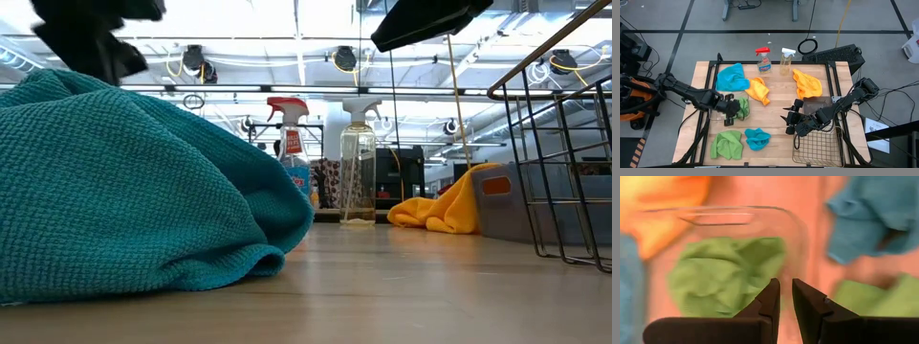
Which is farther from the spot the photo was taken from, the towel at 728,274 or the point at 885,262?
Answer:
The point at 885,262.
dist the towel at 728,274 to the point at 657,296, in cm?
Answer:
13.8 cm.
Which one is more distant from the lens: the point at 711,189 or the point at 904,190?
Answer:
The point at 711,189.
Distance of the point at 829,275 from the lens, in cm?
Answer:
24.0 cm.
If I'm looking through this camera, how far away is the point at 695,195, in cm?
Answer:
22.0 cm.
